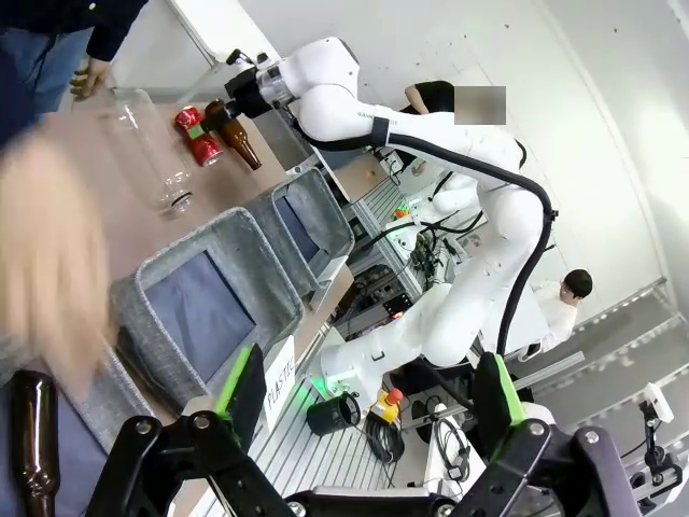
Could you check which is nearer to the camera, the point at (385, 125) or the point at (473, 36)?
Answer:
The point at (385, 125).
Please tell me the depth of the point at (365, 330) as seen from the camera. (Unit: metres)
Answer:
2.15 m.
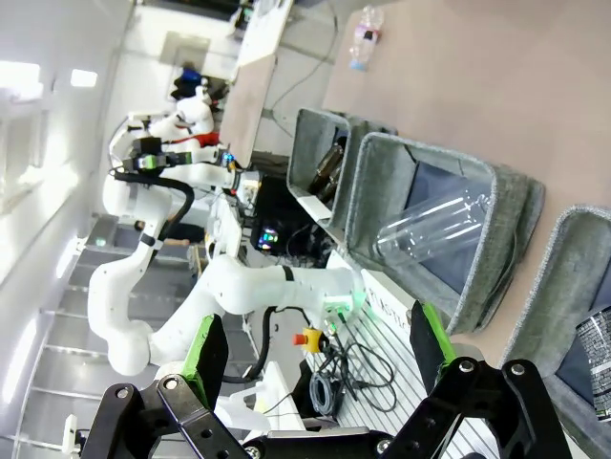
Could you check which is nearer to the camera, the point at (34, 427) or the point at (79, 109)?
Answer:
The point at (34, 427).
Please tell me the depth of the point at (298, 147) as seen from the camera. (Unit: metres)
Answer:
0.86 m.
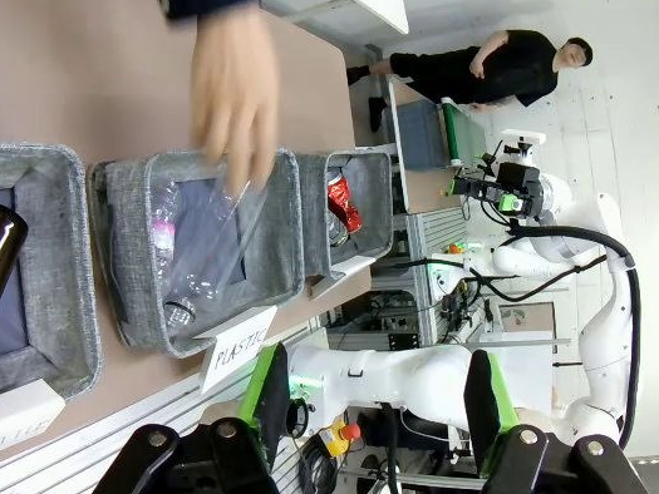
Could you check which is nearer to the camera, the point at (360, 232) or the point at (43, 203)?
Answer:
The point at (43, 203).
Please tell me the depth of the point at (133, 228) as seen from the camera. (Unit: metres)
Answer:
0.43 m.
